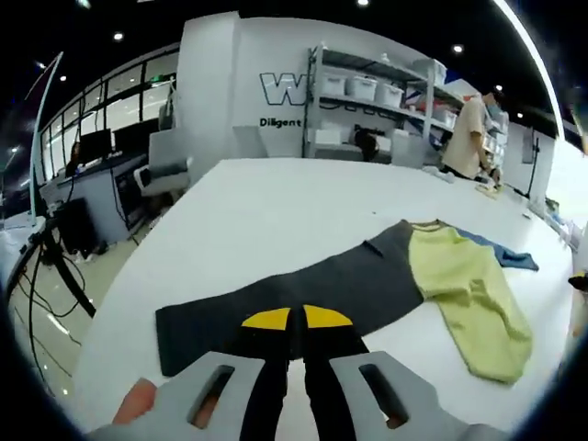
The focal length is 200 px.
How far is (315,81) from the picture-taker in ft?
5.126

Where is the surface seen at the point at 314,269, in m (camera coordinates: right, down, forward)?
(0.022, 0.067, 0.259)

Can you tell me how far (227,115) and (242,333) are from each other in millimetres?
2355

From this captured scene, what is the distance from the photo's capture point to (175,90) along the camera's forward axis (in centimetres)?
150.0

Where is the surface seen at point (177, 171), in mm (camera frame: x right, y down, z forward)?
(-1173, -476, 1597)

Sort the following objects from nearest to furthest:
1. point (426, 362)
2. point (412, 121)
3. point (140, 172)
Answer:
point (426, 362) → point (140, 172) → point (412, 121)

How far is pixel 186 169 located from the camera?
5.274 ft

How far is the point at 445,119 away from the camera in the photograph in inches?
75.14

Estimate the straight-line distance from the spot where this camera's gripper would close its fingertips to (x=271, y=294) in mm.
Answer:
100

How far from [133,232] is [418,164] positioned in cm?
320.0

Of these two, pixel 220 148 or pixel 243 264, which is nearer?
pixel 243 264

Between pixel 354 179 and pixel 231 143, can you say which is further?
pixel 231 143

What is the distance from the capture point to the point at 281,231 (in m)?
0.345

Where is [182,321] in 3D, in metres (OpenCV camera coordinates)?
(-0.126, 0.110, 0.164)

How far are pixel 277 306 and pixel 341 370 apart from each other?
16.2 cm

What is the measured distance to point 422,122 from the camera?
219.7 cm

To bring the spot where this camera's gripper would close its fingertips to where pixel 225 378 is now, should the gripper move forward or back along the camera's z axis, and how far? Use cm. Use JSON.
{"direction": "back", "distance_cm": 7.8}

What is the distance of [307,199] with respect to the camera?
47.2 centimetres

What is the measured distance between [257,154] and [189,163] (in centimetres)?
68.0

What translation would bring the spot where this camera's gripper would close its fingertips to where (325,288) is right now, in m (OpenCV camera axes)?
(0.036, 0.032, 0.104)

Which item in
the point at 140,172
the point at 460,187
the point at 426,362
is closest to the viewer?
the point at 426,362

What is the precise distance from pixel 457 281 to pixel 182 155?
7.094 ft

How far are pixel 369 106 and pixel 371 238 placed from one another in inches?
96.63

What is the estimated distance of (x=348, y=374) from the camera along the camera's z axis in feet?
0.153

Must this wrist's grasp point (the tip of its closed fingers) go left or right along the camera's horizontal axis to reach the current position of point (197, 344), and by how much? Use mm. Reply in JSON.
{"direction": "left", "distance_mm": 98}

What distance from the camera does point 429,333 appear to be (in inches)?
6.37

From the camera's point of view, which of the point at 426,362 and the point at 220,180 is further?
the point at 220,180
